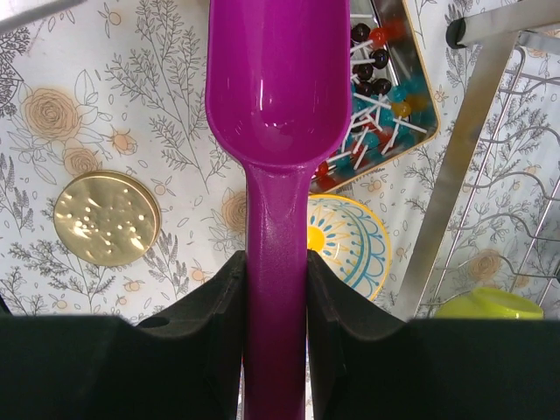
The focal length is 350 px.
Side to side, the width of the gold tin near (x=108, y=214) is about 3.2 inches.
In camera coordinates, the scoop has a depth of 6.1 inches.
